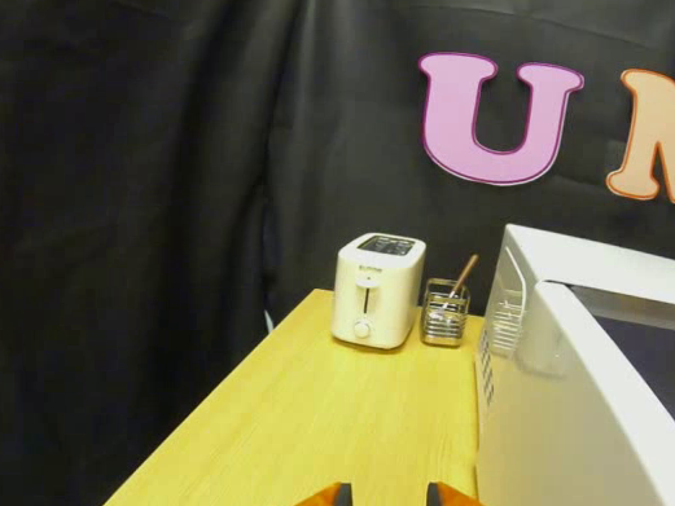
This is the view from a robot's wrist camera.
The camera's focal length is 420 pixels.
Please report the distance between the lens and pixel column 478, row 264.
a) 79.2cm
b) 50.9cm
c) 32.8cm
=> a
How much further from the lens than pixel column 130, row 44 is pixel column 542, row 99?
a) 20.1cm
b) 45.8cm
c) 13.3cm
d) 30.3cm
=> a
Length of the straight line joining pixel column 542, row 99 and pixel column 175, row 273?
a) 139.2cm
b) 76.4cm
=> b
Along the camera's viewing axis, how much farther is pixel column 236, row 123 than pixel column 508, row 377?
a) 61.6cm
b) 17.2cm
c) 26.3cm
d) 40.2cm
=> d
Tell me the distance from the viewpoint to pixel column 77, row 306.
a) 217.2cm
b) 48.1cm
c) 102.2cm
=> b
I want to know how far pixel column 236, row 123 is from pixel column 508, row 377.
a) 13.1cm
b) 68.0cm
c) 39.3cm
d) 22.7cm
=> b
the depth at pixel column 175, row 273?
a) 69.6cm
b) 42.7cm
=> a
